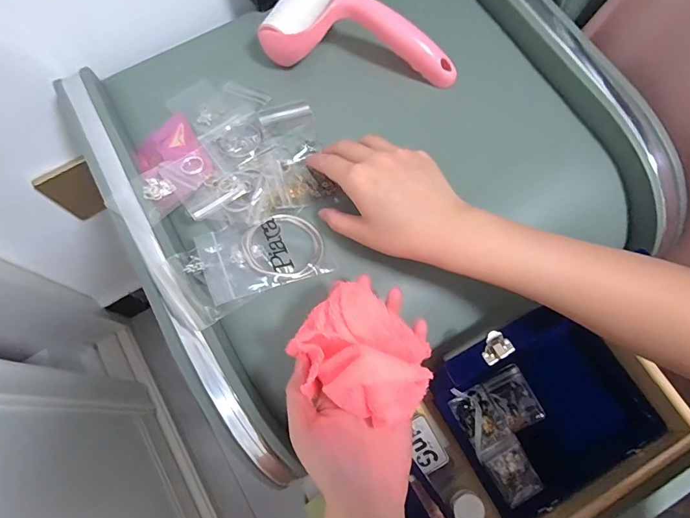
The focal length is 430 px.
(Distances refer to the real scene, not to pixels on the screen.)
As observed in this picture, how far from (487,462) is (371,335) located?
0.909 feet

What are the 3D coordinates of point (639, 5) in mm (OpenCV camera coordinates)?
(265, -225, 383)

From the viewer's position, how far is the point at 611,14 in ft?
1.332

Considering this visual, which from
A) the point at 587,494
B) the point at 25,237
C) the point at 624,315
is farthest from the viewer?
the point at 25,237

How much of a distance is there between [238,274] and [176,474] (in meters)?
0.538

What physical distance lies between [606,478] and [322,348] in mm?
377

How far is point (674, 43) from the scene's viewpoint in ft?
1.196

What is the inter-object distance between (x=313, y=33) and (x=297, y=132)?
0.286 feet

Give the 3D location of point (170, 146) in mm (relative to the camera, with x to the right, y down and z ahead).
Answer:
(-155, -100, 408)

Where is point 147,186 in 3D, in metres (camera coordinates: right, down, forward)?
(-0.163, -0.059, 0.377)

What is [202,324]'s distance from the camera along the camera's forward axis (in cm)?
32.6

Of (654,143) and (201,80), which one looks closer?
(654,143)

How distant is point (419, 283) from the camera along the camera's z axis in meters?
0.370

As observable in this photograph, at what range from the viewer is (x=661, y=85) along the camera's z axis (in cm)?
38.3

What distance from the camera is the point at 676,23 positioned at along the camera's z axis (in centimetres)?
36.0

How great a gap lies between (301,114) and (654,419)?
48.7 centimetres

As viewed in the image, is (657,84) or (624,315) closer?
(624,315)

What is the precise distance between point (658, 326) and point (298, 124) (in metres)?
0.333

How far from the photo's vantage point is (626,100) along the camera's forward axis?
37.4cm

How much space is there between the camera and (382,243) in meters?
0.318

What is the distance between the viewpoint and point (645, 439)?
42.9 centimetres

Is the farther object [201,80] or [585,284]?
[201,80]

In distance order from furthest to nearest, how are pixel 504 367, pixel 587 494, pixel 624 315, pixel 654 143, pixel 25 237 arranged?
1. pixel 25 237
2. pixel 504 367
3. pixel 587 494
4. pixel 654 143
5. pixel 624 315
